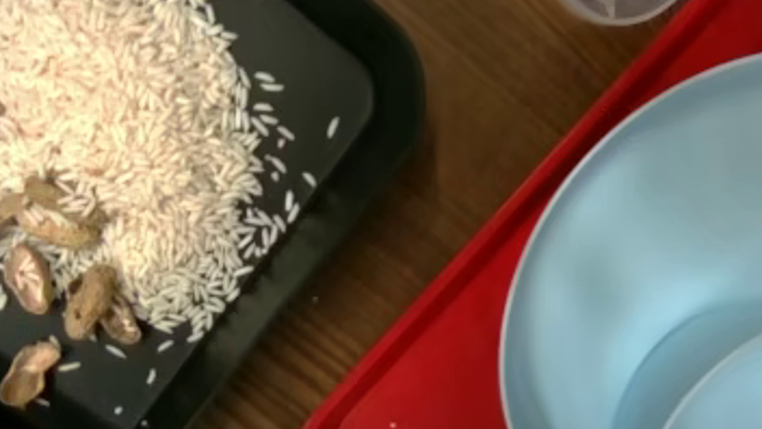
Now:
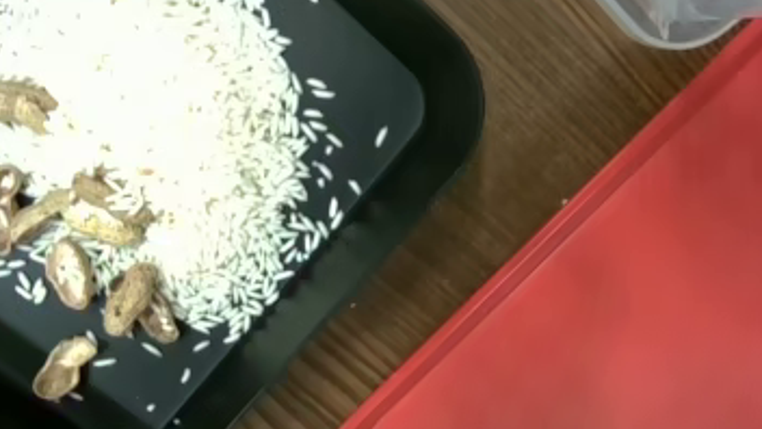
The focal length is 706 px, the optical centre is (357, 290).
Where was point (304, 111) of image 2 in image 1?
[253, 105]
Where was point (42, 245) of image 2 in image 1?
[0, 252]
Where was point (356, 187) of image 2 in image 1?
[310, 179]
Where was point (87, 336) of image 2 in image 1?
[50, 341]
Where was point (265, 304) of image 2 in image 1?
[226, 301]
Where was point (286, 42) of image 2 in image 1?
[232, 37]
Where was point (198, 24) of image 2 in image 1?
[141, 23]
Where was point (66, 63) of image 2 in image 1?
[12, 68]
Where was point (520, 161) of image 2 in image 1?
[475, 146]
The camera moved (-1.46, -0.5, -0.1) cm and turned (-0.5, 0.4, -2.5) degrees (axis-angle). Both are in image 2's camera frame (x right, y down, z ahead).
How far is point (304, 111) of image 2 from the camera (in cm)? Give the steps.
Match in image 1: (253, 105)
Lens distortion: small
Without the rotation = (253, 105) rotated by (0.5, -0.4, 2.5) degrees = (256, 94)
Disparity in x = 256 - 304 = -48 px
Pixels from centre = 256 - 357 = -101 px
Depth = (focal length * move right - pixels from centre * move ahead) / disparity = (706 * (-1.46) - (-101) * (-0.1)) / (-48) = (-1030.76 - 10.1) / (-48) = -1040.86 / (-48) = 21.7 cm
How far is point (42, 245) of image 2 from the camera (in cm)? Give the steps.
Match in image 1: (0, 252)
Lens distortion: small
Without the rotation = (0, 252) rotated by (0.5, -0.4, 2.5) degrees = (-4, 230)
Disparity in x = -4 - 42 = -46 px
Pixels from centre = -4 - 357 = -361 px
Depth = (focal length * move right - pixels from centre * move ahead) / disparity = (706 * (-1.46) - (-361) * (-0.1)) / (-46) = (-1030.76 - 36.1) / (-46) = -1066.86 / (-46) = 23.2 cm
